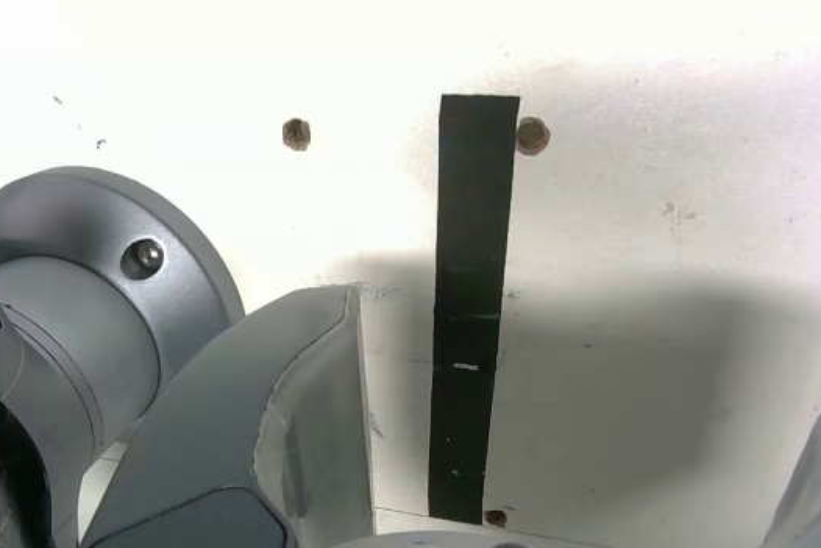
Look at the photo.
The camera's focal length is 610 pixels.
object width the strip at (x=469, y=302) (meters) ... 0.020
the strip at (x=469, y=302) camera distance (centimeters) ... 18.3
